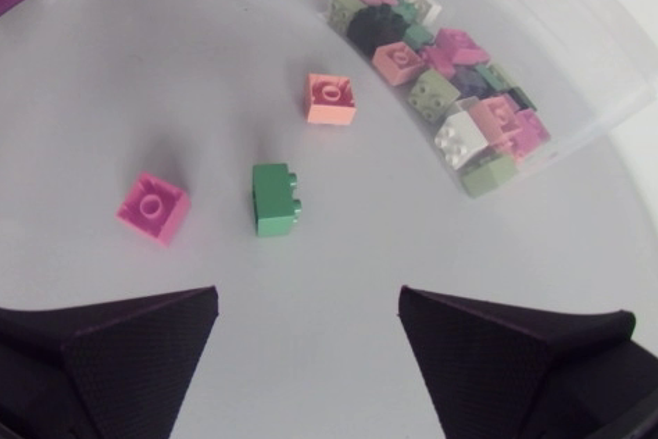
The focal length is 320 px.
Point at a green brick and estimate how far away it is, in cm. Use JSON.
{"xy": [274, 199], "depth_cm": 16.1}
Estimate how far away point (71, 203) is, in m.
0.168
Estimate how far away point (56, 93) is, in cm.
19.5
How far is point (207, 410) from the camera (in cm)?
14.3
